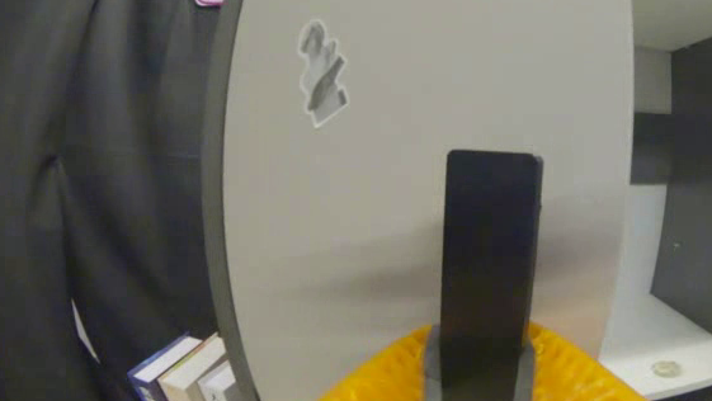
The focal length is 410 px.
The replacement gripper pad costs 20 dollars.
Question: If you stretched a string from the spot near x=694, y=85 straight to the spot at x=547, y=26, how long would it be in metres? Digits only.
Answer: 0.499

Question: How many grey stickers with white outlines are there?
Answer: Just one

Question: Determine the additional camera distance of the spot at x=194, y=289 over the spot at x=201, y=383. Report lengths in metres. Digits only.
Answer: 0.440

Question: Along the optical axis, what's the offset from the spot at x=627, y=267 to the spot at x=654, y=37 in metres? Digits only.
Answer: -0.155

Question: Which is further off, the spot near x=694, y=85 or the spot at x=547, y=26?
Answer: spot near x=694, y=85

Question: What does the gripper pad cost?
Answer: 20 dollars

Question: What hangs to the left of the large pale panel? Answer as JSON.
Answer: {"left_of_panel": "dark cloth"}

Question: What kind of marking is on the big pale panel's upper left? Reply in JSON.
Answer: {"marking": "grey sticker with a white outline"}

